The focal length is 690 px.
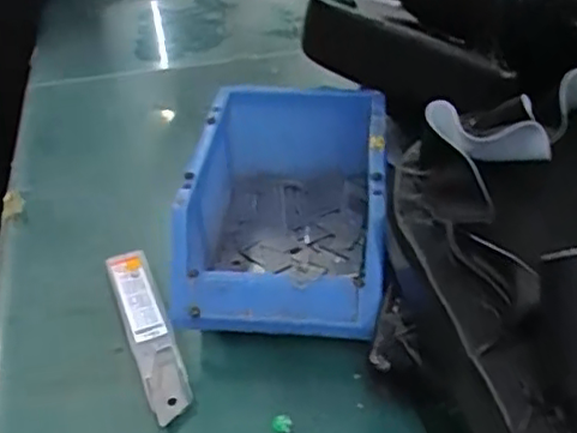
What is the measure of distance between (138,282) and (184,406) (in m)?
0.09

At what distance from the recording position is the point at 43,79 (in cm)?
66.9

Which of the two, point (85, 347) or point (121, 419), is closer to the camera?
point (121, 419)

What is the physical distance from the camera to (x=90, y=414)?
37.2 centimetres

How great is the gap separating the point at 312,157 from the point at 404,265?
0.17 meters

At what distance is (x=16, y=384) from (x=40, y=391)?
16 millimetres

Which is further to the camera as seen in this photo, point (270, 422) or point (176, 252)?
point (176, 252)

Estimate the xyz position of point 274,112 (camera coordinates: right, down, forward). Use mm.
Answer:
(-10, -73, 480)

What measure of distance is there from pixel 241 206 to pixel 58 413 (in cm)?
19.4

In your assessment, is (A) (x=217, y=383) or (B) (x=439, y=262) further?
(A) (x=217, y=383)

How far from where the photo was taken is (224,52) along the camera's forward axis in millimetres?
704

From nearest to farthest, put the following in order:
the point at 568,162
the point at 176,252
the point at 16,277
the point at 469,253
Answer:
the point at 469,253, the point at 568,162, the point at 176,252, the point at 16,277

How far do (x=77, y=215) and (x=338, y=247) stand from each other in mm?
189

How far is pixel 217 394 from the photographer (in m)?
0.38

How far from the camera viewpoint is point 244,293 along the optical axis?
0.38 m

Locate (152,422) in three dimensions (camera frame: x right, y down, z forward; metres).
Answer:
(-0.071, 0.109, 0.363)

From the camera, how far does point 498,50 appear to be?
40.5 cm

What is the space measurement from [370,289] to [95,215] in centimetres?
22.3

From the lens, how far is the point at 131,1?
789mm

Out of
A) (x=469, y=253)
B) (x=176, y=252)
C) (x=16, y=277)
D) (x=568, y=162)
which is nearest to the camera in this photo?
(x=469, y=253)

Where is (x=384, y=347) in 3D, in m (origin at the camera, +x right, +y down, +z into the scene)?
(0.047, 0.064, 0.340)

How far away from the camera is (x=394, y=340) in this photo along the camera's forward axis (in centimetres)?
34.1

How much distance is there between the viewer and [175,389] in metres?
0.38
